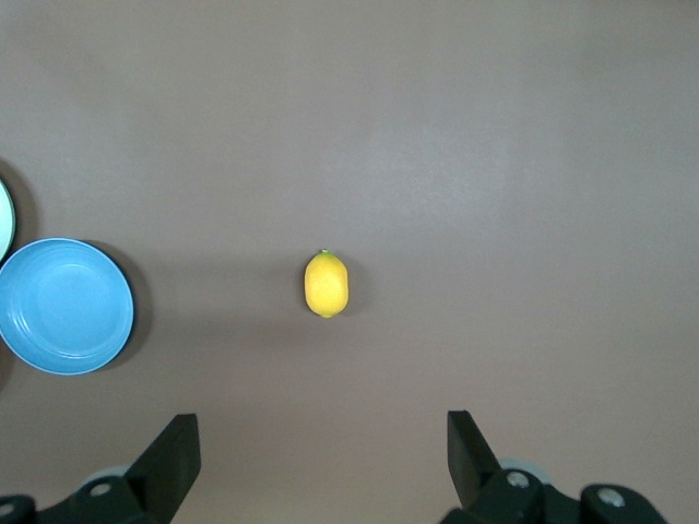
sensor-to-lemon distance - 21.4 inches.
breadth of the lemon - 2.3 inches.
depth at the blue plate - 23.8 inches.
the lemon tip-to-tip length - 3.5 inches.
